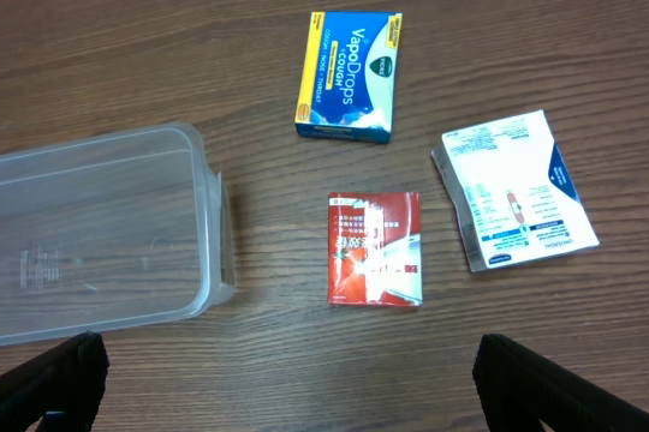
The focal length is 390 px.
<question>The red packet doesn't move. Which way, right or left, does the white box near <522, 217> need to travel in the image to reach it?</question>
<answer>Left.</answer>
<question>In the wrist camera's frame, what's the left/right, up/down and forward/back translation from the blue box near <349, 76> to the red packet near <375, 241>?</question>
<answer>Right 14 mm, down 139 mm and back 33 mm.</answer>
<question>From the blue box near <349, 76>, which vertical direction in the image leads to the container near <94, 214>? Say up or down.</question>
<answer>Down.</answer>
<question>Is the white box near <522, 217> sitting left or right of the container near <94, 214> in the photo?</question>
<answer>Right.</answer>
